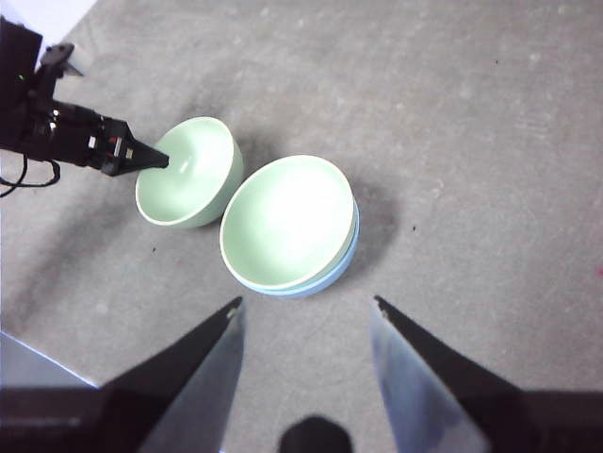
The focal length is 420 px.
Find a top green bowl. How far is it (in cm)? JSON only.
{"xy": [287, 222], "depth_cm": 43.8}
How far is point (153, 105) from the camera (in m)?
0.652
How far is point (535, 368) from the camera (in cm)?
33.7
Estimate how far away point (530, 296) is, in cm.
36.3
